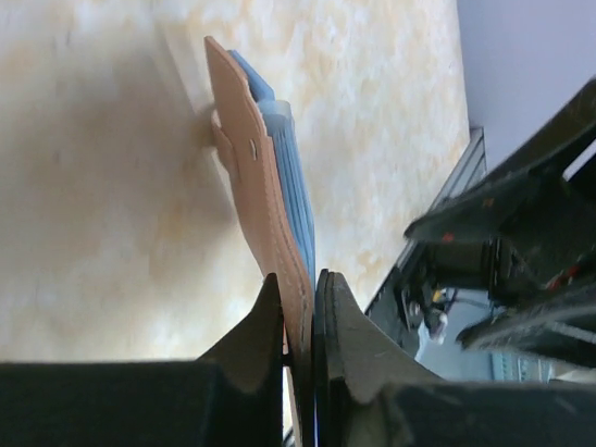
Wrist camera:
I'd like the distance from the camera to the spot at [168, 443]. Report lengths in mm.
31 millimetres
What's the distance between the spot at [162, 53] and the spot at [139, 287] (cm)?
10.8 centimetres
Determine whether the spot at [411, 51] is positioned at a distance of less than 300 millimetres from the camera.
no
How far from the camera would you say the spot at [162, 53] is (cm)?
21.8 centimetres
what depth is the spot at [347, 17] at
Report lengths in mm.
364 millimetres
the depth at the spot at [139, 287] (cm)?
21.3 centimetres
